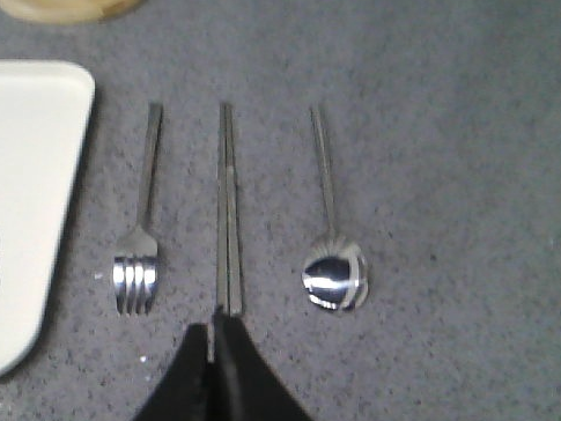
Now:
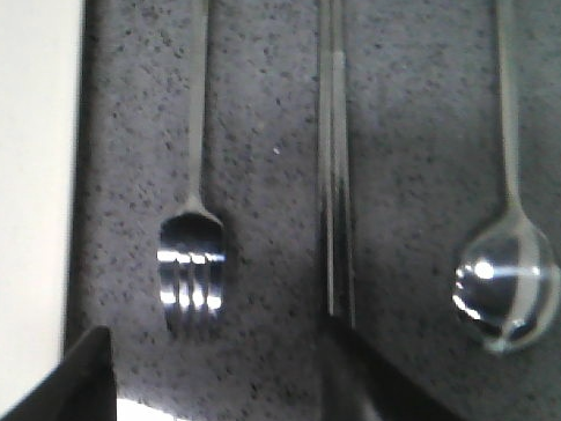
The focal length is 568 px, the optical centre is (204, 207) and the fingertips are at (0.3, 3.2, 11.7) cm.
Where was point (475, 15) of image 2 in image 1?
[309, 154]
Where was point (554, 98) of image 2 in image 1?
[357, 189]
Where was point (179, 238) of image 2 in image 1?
[128, 248]
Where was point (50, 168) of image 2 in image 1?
[48, 223]
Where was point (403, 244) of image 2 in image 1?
[272, 258]
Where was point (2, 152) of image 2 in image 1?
[19, 216]
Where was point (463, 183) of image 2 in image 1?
[307, 227]
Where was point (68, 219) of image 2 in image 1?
[56, 247]
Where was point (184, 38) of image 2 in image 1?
[139, 164]
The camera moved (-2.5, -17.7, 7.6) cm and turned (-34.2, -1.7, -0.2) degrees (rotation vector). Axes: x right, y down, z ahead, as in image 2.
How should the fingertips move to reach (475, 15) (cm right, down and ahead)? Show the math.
In image 1: (309, 154)
Lens distortion: small
With the camera's turn undone = (309, 154) rotated by (34.2, 1.7, 0.2) degrees = (361, -263)
Shift in y = -263 - 15 = -278 px
Pixels from centre = -263 - 207 = -470 px
Depth = (focal length × move down - pixels from centre × move ahead) / shift = (568 × (-17.7) - (-470) × 7.6) / (-278) = (-10053.6 - (-3572)) / (-278) = -6481.6 / (-278) = 23.3 cm
Right of the camera ≈ 11.0 cm
Down from the camera ≈ -7.7 cm
Offset = (right, down, depth) - fingertips = (11.0, -7.7, 23.3) - (0.3, 3.2, 11.7) = (10.7, -10.9, 11.6) cm
If I closed now, would that point be between the fingertips? no
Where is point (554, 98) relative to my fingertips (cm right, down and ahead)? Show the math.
In image 1: (357, 189)
Lens distortion: small
With the camera's turn undone = (357, 189) rotated by (34.2, 1.7, 0.2) degrees = (415, -207)
Shift in y = -207 - 98 = -305 px
Pixels from centre = -207 - 207 = -414 px
Depth = (focal length × move down - pixels from centre × move ahead) / shift = (568 × (-17.7) - (-414) × 7.6) / (-305) = (-10053.6 - (-3146.4)) / (-305) = -6907.2 / (-305) = 22.6 cm
Right of the camera ≈ 13.8 cm
Down from the camera ≈ -4.3 cm
Offset = (right, down, depth) - fingertips = (13.8, -4.3, 22.6) - (0.3, 3.2, 11.7) = (13.5, -7.5, 10.9) cm
If I closed now, would that point be between the fingertips? no
